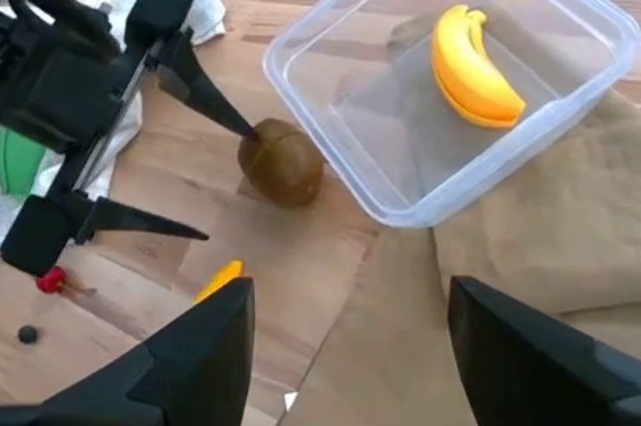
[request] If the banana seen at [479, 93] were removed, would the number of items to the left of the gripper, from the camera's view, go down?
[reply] No
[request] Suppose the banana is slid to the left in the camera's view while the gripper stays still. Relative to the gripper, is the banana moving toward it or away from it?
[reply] Toward it
